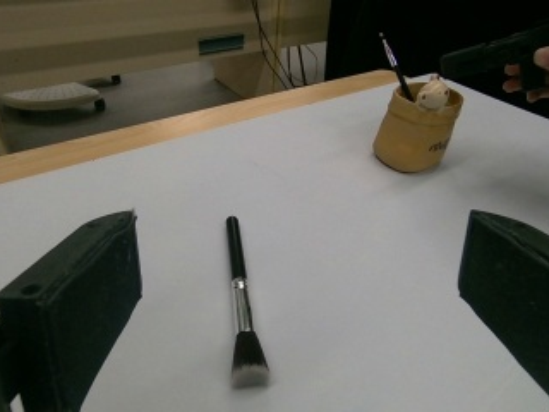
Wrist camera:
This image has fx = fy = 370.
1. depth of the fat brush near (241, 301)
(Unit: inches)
around 10.3 in
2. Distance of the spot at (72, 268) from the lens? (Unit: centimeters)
around 6.9 cm
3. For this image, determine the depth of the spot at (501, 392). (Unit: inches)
around 9.2 in
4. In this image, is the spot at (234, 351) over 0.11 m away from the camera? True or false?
true
